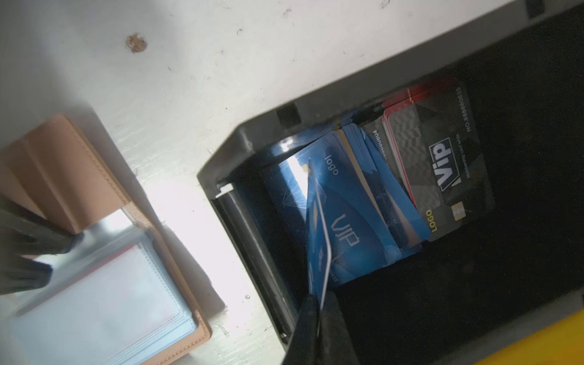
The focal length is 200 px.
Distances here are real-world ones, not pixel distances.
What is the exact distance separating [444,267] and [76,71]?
0.253m

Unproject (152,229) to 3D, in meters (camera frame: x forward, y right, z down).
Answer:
(0.142, -0.103, 0.027)

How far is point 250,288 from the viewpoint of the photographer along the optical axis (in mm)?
155

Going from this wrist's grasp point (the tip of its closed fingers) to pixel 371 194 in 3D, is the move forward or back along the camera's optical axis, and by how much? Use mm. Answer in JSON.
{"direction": "forward", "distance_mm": 38}

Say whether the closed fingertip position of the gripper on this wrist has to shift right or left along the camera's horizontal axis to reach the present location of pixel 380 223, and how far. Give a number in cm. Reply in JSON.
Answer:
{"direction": "right", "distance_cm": 5.2}

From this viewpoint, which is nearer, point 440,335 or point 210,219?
point 440,335

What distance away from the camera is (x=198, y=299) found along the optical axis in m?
0.151

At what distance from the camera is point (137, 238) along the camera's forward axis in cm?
14.1

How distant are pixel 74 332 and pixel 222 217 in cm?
14.2

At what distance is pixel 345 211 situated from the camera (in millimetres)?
131

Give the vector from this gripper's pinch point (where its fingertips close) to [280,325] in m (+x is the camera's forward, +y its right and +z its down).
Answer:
(0.018, -0.011, 0.021)

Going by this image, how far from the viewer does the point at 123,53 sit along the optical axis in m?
0.129

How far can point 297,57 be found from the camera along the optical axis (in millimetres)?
140

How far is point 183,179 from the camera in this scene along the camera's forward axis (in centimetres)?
14.1

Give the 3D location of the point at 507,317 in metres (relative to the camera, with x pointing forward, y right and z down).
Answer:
(0.089, 0.090, 0.053)

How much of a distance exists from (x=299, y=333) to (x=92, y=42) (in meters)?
0.191

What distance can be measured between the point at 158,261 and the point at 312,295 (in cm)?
12.2

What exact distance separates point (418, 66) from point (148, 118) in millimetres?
154

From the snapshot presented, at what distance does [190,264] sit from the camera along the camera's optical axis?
14.7 centimetres

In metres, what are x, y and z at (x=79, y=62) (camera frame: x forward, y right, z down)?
(0.127, -0.137, -0.073)

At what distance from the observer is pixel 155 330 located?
0.148 meters

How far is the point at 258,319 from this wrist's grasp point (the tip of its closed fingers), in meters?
0.084

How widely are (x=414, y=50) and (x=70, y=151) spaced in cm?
19.8

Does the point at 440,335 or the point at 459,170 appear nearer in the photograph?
the point at 440,335

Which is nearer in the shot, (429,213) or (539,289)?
(539,289)
